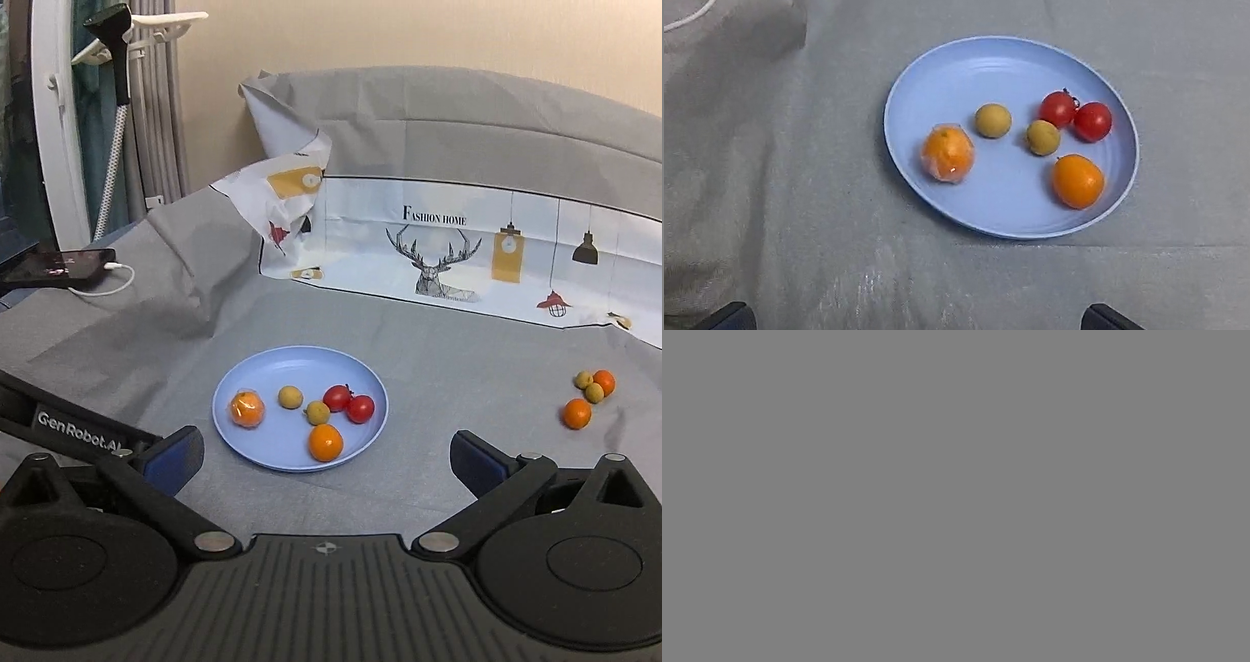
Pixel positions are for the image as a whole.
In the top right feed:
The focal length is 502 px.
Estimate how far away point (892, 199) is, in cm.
35.2
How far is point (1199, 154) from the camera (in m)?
0.382
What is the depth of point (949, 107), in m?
0.393
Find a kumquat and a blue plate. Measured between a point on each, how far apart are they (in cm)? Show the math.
Kumquat: at (1078, 180), depth ≈ 33.4 cm
Blue plate: at (936, 201), depth ≈ 34.6 cm
Difference in the image plane ≈ 9.9 cm
Depth difference = 34.6 − 33.4 = 1.2 cm
Total distance = √(difference in the image plane² + depth difference²) = √(9.9² + 1.2²) = 10.0 cm
